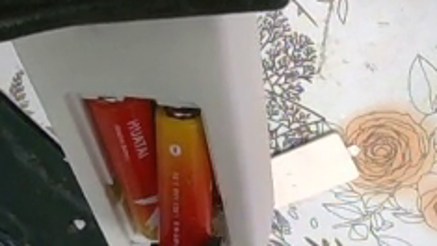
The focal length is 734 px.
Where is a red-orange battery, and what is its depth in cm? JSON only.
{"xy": [181, 189], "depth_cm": 13.2}
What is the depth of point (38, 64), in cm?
11.5
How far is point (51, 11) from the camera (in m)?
0.090
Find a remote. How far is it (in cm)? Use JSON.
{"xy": [159, 58], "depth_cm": 10.9}
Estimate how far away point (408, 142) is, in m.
0.303
